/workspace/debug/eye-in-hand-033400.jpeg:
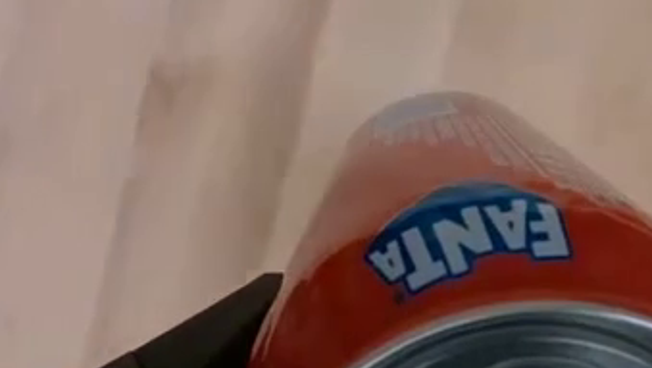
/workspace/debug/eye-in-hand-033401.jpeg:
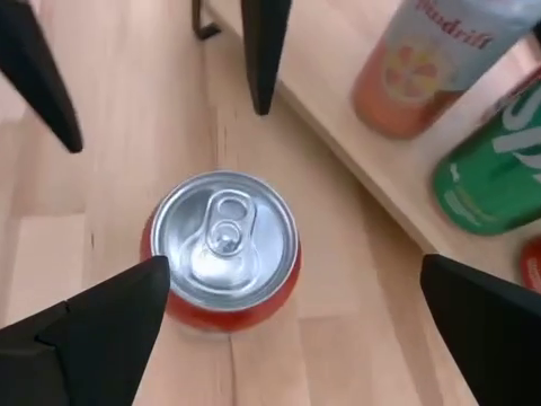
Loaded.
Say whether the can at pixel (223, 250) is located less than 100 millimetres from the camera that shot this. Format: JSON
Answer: {"result": false}
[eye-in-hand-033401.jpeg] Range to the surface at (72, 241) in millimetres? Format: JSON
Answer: {"result_mm": 239}
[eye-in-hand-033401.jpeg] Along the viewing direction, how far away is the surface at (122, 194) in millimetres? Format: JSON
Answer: {"result_mm": 259}
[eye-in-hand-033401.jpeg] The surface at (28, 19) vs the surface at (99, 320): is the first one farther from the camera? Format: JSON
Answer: {"result": true}
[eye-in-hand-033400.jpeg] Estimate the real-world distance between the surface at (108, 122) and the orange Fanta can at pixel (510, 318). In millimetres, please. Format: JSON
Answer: {"result_mm": 181}
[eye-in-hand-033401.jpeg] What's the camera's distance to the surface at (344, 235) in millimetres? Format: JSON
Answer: {"result_mm": 281}
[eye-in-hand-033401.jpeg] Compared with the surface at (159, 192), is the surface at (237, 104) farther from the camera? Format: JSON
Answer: {"result": true}
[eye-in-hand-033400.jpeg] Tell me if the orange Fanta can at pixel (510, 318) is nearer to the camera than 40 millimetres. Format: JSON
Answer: {"result": false}
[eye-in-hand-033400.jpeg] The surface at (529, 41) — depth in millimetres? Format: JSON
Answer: {"result_mm": 205}
